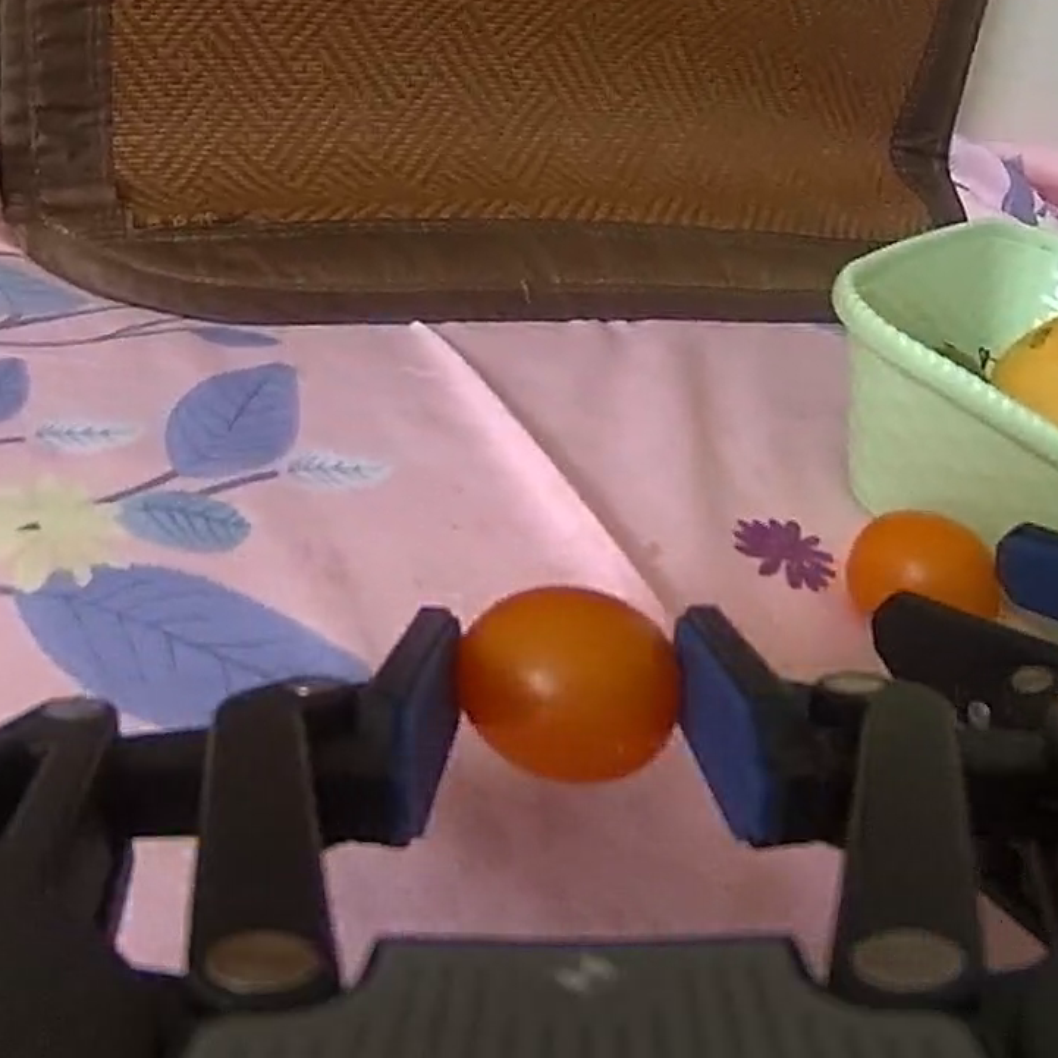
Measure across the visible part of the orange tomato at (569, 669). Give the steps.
Actual size ≈ 2.7 cm
Endpoints: (569, 586), (569, 784)
Size in pixels = 784 - 586 = 198 px
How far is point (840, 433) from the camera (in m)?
0.31
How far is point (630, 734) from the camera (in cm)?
13.7
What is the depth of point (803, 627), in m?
0.23
